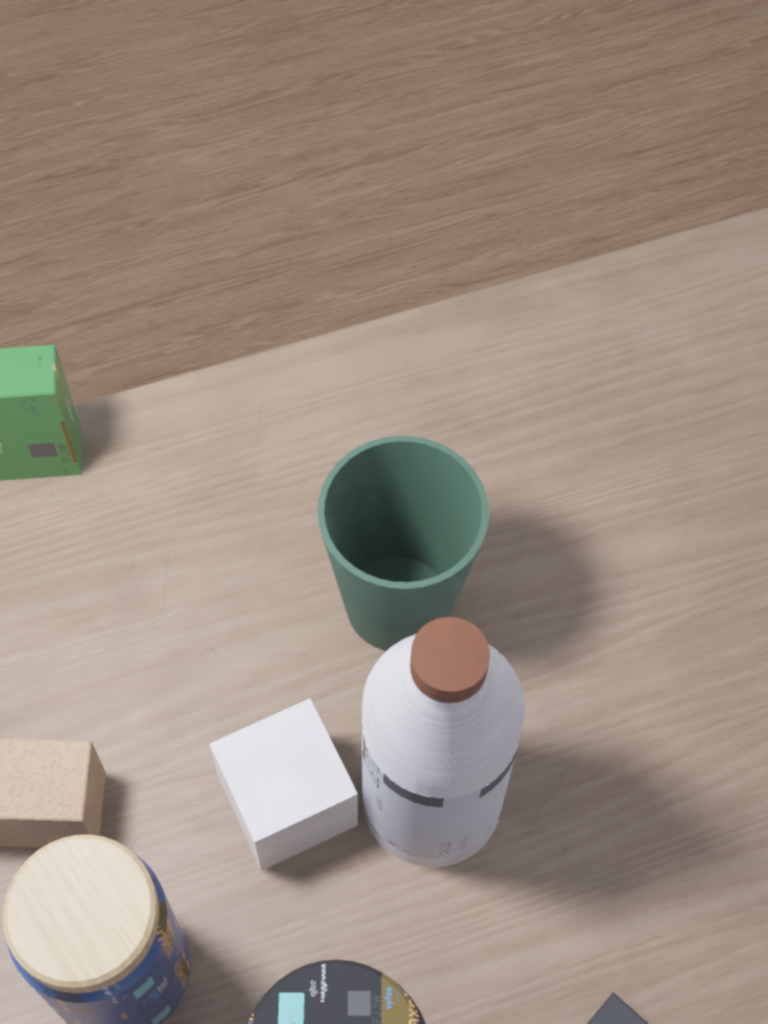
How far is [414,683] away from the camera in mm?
619

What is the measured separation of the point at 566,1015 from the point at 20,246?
55.84 inches

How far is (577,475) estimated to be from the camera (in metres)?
0.86

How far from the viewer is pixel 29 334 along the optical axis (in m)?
1.88

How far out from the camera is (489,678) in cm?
63.5

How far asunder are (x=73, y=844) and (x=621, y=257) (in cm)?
46.8

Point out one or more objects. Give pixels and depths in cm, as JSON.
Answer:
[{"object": "bottle", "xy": [439, 743], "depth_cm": 63.5}, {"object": "cup", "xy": [401, 533], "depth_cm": 81.1}]

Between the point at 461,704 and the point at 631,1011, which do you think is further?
the point at 631,1011

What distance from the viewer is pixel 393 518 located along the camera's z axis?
2.622ft

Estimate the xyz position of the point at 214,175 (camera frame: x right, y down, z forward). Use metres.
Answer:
(-0.207, -0.411, 1.988)

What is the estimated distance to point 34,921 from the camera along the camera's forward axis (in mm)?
628

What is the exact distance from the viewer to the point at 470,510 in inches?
29.61

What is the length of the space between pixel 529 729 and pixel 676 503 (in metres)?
0.15

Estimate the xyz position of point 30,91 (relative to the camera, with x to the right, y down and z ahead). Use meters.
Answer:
(-0.444, -0.528, 2.044)

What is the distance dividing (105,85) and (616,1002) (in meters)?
1.59

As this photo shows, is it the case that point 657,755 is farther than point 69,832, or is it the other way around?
point 657,755

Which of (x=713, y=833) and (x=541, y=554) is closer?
(x=713, y=833)

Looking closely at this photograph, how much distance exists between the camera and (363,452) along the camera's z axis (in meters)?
0.74
